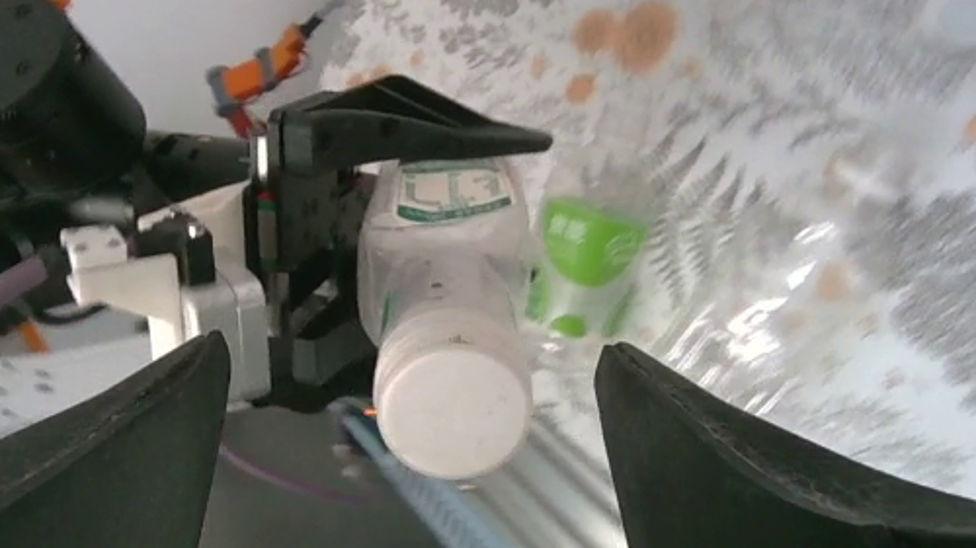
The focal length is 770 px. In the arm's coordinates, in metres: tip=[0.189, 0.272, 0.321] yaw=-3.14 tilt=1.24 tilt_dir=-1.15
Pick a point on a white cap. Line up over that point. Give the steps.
White cap: pixel (451, 400)
Spot straight below the gripper: (945, 376)
Gap right in the picture ≈ -0.026 m
Gap up in the picture ≈ -0.009 m
Picture right, in the arm's axes = (cos(yaw), sin(yaw)) = (cos(-3.14), sin(-3.14)) = (-1.000, -0.002)
Picture up, in the arm's axes = (-sin(yaw), cos(yaw)) = (0.002, -1.000)
Move = gap right · picture right + gap up · picture up = -0.026 · (-1.000, -0.002) + (-0.009) · (0.002, -1.000) = (0.026, 0.009) m
New position = tip + move = (0.189, 0.272) + (0.026, 0.009) = (0.215, 0.281) m
Length of the move = √(0.026² + 0.009²) = 0.028 m
Lined up already (within 0.02 m)? 0.028 ≥ 0.02, so no
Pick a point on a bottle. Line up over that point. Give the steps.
Bottle: pixel (444, 234)
Spot straight below the gripper: (945, 376)
Gap right in the picture ≈ -0.071 m
Gap up in the picture ≈ 0.044 m
Picture right, in the arm's axes = (cos(yaw), sin(yaw)) = (cos(-3.14), sin(-3.14)) = (-1.000, -0.002)
Picture up, in the arm's axes = (-sin(yaw), cos(yaw)) = (0.002, -1.000)
Move = gap right · picture right + gap up · picture up = -0.071 · (-1.000, -0.002) + 0.044 · (0.002, -1.000) = (0.071, -0.044) m
New position = tip + move = (0.189, 0.272) + (0.071, -0.044) = (0.260, 0.228) m
Length of the move = √(0.071² + (-0.044)²) = 0.084 m
Lined up already (within 0.02 m)? 0.084 ≥ 0.02, so no
